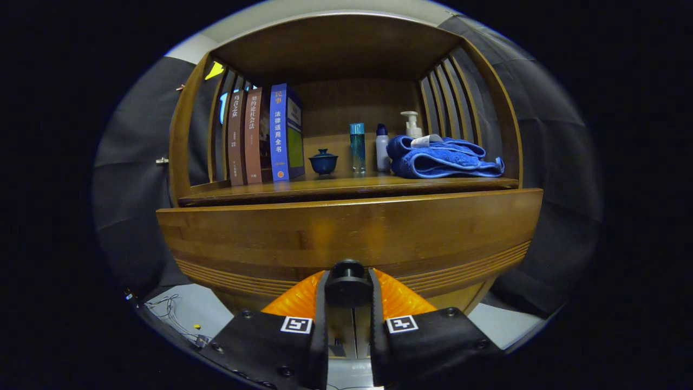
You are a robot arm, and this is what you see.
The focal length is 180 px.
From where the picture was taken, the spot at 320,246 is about 0.14 meters away.
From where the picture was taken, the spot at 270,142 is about 0.34 meters away.
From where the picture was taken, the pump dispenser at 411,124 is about 0.40 meters away.
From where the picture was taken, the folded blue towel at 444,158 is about 0.22 meters away.
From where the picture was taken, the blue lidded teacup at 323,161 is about 0.39 meters away.
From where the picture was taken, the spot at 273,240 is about 0.14 meters away.
